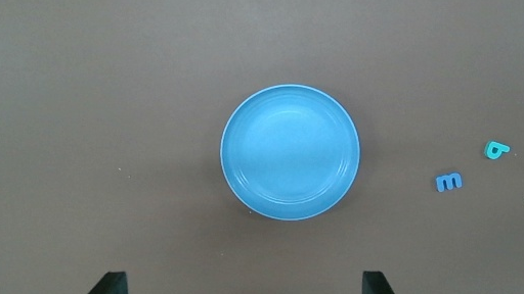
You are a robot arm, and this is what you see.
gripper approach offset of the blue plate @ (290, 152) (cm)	42.1
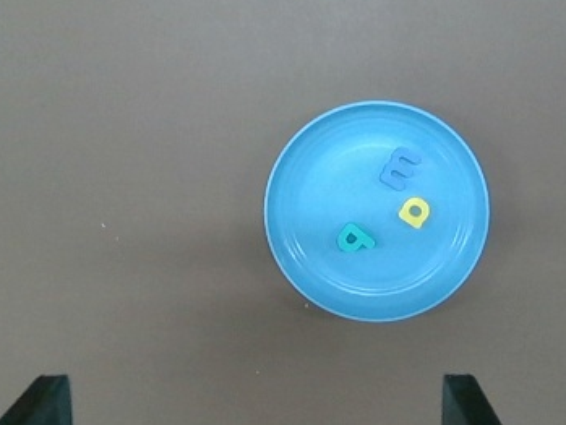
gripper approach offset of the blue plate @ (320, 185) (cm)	41.2
